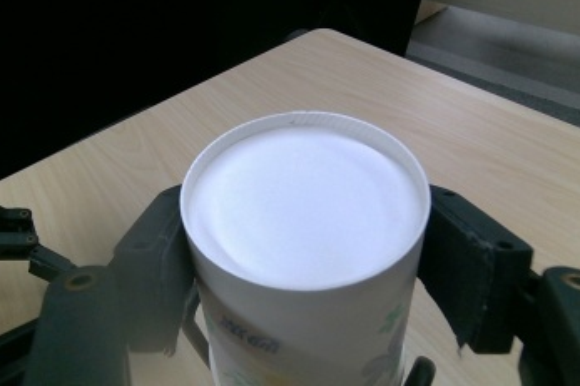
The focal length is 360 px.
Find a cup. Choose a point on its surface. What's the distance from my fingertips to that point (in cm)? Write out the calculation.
Where the fingertips would meet: at (300, 206), depth ≈ 11.2 cm
Cup: at (305, 198), depth ≈ 8.1 cm
Forward = object depth − fingertip depth = 8.1 − 11.2 = -3.1 cm
Right of the fingertips ≈ -0.1 cm
Down from the fingertips ≈ -0.4 cm
Distance = √(forward² + right² + down²) = √((-3.1)² + (-0.1)² + (-0.4)²) = 3.1 cm
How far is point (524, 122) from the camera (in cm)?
37.3
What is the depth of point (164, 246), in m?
0.071
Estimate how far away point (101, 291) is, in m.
0.061
